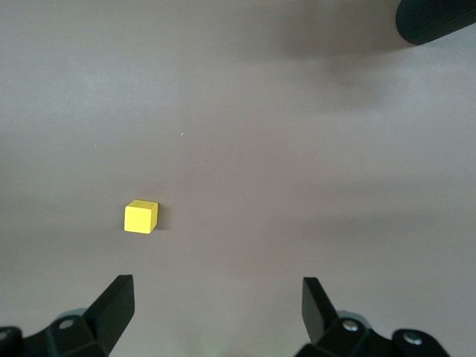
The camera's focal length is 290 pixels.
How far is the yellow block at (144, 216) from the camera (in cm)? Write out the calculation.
Actual span ≈ 5.9 cm
Opposite edges: (125, 215), (157, 218)
Span in pixels = sqrt((157 - 125)^2 + (218 - 215)^2) = 32 px
Distance = focal length * actual span / span in pixels = 290 * 5.9 / 32 = 53.5 cm
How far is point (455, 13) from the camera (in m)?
0.385
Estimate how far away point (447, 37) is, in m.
0.528
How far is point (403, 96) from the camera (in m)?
0.547
